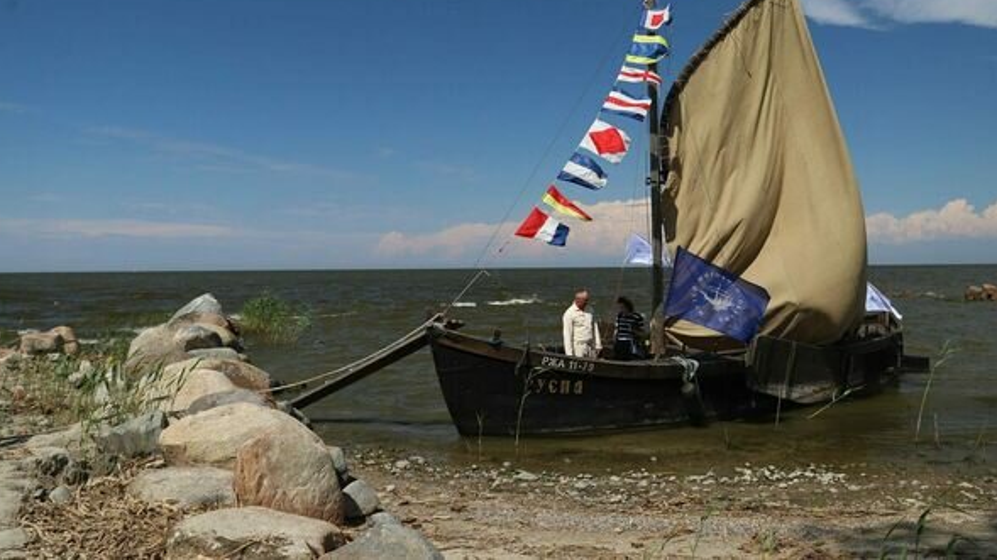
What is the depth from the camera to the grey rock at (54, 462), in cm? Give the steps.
Edges: (34, 462), (70, 462)
Physical size across the line of sight ~ 26.6 cm
Size in pixels = 70 - 34 = 36 px
Focal length ~ 860 px
Depth = focal length * physical size / size in pixels = 860 * 26.6 / 36 = 635.4 cm
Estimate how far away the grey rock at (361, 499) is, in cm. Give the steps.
Edges: (360, 479), (360, 519)
Physical size across the line of sight ~ 31.9 cm
Size in pixels = 519 - 479 = 40 px
Depth = focal length * physical size / size in pixels = 860 * 31.9 / 40 = 685.9 cm
